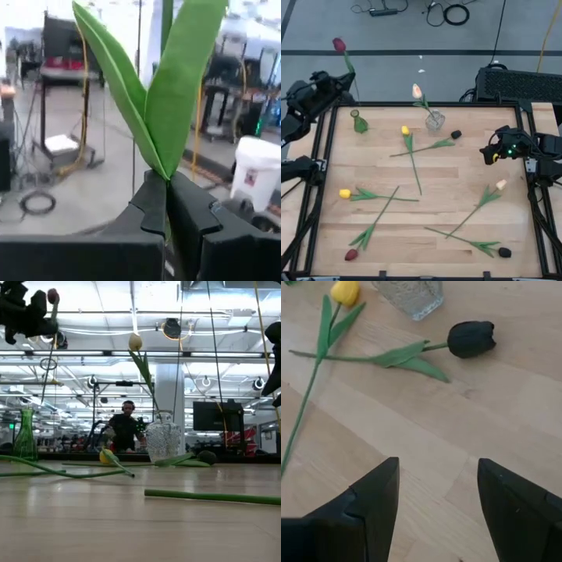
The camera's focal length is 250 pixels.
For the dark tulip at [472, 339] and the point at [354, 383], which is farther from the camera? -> The point at [354, 383].
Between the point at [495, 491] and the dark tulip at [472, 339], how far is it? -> 18.6 cm.
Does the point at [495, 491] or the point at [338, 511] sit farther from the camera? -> The point at [495, 491].
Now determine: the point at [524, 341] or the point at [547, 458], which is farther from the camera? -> The point at [524, 341].
